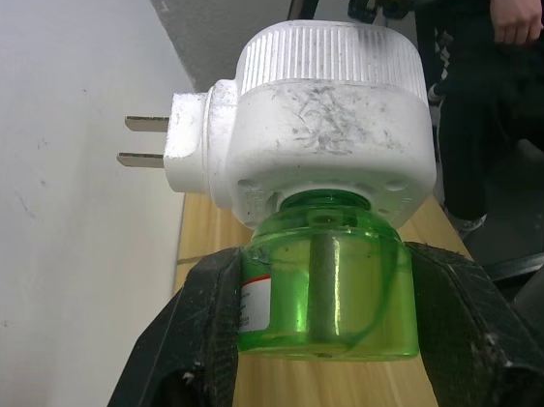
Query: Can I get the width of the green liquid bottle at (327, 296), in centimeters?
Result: 3.7 cm
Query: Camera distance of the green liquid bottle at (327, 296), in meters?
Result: 0.075 m
